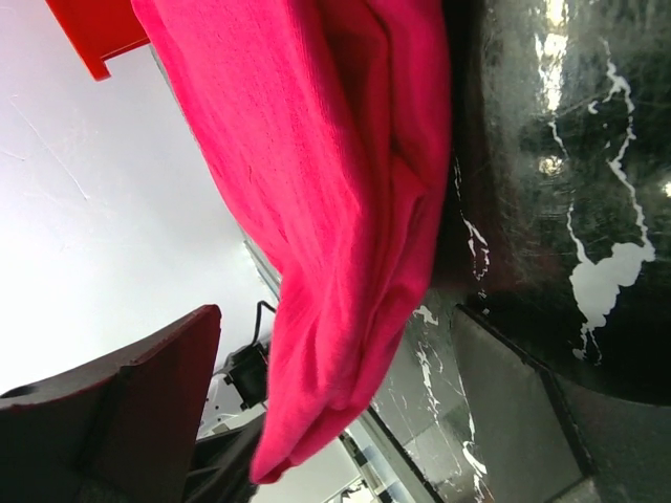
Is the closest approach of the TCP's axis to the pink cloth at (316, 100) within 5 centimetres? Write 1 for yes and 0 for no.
0
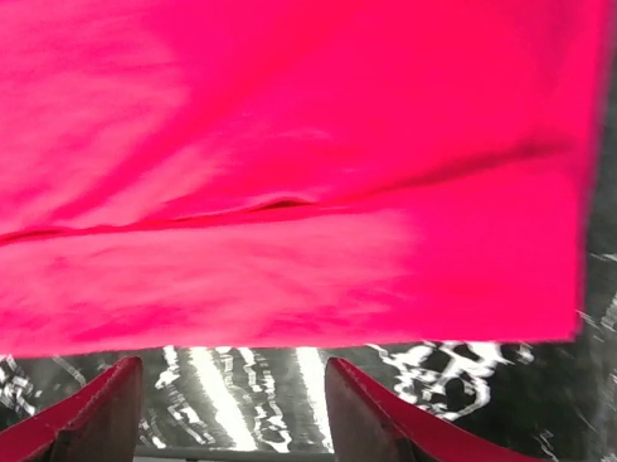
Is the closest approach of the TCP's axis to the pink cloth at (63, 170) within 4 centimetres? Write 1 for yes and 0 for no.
0
